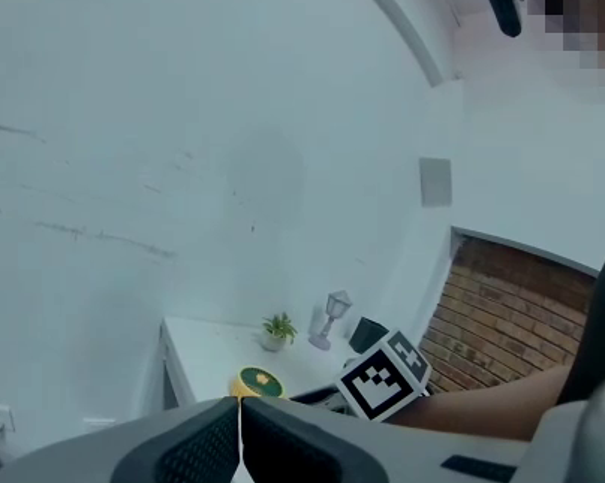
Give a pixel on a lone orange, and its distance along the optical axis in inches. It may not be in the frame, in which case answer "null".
null
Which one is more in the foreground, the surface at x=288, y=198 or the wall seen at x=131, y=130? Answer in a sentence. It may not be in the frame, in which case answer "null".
Between the surface at x=288, y=198 and the wall seen at x=131, y=130, the one that comes first in depth is the wall seen at x=131, y=130.
